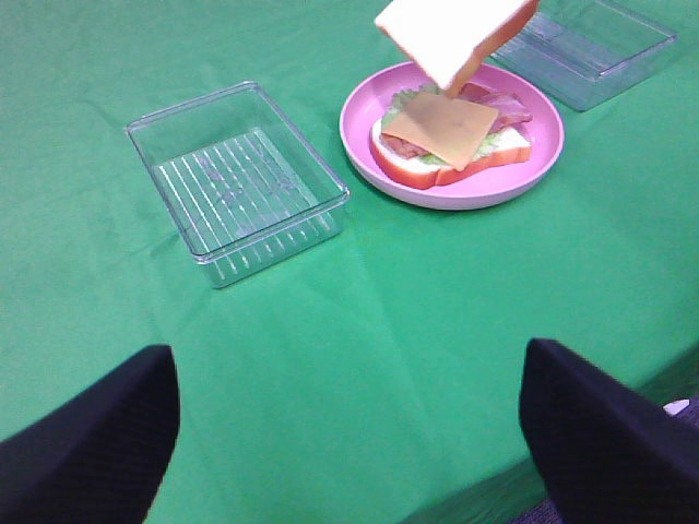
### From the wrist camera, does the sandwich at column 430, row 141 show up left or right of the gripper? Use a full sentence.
From the hand's current position, the sandwich at column 430, row 141 is to the right.

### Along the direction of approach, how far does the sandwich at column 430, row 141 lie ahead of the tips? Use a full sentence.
The gripper's remaining advance to be level with the sandwich at column 430, row 141 is 39.5 cm.

